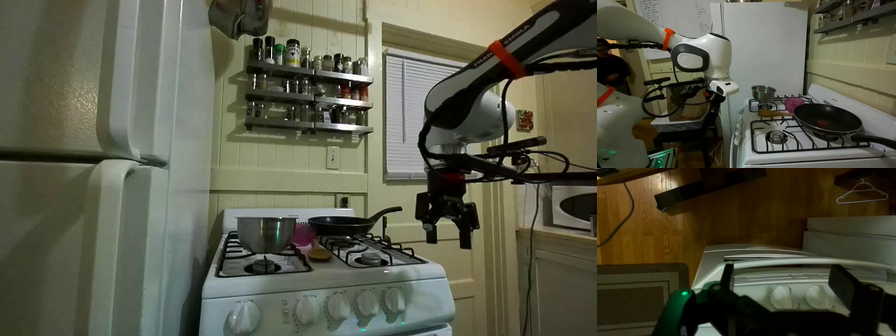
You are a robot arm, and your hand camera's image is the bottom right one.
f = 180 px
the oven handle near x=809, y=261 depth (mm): 421
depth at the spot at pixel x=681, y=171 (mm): 1026
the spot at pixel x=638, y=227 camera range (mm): 1036
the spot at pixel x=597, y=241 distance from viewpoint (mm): 1013
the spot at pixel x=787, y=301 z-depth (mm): 315
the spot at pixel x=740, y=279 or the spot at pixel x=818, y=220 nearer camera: spot at pixel x=740, y=279
